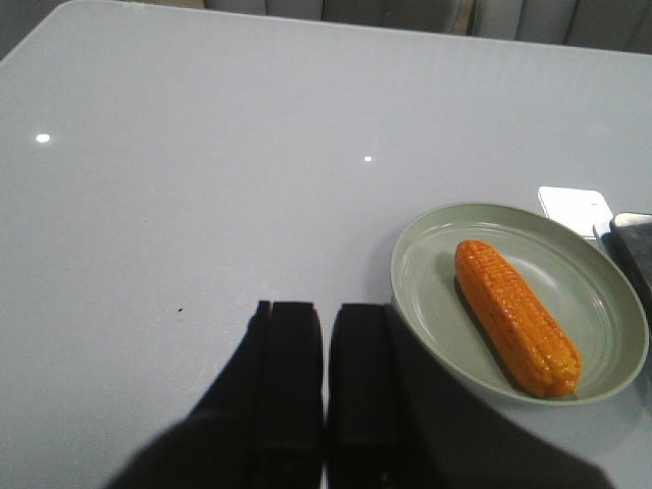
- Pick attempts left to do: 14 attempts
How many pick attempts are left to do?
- 14 attempts
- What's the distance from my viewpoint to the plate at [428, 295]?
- Around 40.8 cm.
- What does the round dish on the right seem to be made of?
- Plastic or ceramic
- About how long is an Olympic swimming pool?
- An Olympic swimming pool is 50 metres long.
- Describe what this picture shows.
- A dark gripper is held over a pale, shiny tabletop, with an orange ear of corn lying on a light green plate to the right.
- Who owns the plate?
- I can't tell from the photo who owns the plate.
